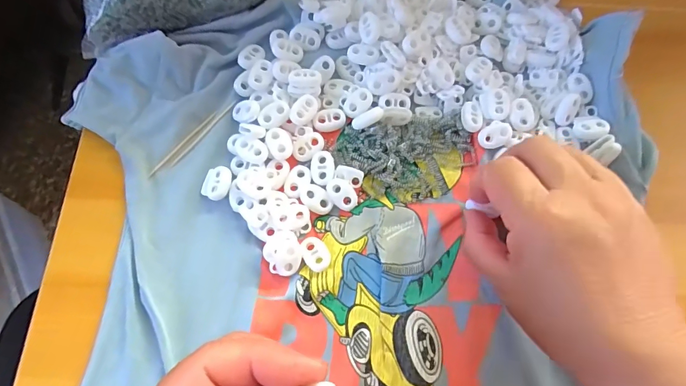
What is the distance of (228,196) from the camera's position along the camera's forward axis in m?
0.244

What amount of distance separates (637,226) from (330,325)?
161 mm

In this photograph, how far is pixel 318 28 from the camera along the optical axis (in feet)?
0.928

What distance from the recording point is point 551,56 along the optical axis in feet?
0.931

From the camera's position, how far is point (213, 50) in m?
0.271

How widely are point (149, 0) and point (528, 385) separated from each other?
1.084 ft

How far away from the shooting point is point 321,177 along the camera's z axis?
249 mm

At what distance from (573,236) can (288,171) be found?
6.39 inches

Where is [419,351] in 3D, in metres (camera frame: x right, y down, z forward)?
(0.044, 0.091, 0.223)

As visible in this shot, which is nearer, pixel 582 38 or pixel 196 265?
pixel 196 265

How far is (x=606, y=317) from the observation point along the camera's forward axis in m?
0.163

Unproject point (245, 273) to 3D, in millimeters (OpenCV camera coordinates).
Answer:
(-59, 48, 234)

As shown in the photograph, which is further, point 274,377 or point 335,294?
point 335,294

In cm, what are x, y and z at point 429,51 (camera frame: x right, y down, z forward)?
(6.0, -9.9, 27.3)

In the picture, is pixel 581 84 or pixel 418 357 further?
pixel 581 84

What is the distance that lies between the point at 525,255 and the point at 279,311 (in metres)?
0.135

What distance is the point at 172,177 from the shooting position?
253mm

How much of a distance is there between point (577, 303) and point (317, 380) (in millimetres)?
115

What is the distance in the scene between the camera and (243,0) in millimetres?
268

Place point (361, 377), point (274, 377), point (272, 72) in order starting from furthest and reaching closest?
point (272, 72) → point (361, 377) → point (274, 377)

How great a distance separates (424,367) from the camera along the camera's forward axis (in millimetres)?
220

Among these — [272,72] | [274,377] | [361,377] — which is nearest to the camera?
[274,377]

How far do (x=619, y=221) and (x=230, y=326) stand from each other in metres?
0.204
